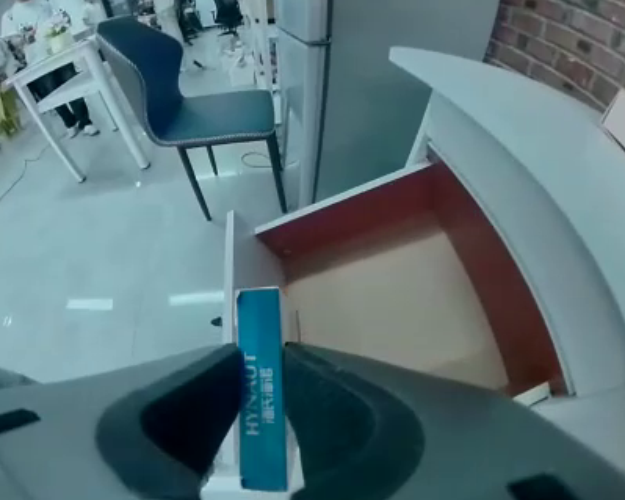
Operator: What's the distance from my viewpoint to the small blue box located at (260, 391) (cm)? No need to be exact.
Robot: 11 cm.
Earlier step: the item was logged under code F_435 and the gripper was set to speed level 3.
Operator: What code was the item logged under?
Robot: The item was logged under code F_435.
Operator: What's the as-the-crow-flies distance from the open drawer located at (414, 297) to the small blue box located at (260, 391) (cm)? No need to be exact.
Robot: 28 cm.
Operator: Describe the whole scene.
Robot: A gripper holds a slim blue box with white lettering near an open drawer in a white piece of furniture. Behind it are a dark chair, a white table and a tall grey cabinet or fridge on a shiny pale floor. There is a brick-patterned wall at the upper right, and people are partly visible at the upper left.
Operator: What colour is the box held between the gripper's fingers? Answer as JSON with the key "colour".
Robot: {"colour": "blue"}
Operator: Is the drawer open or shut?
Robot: The drawer is open.
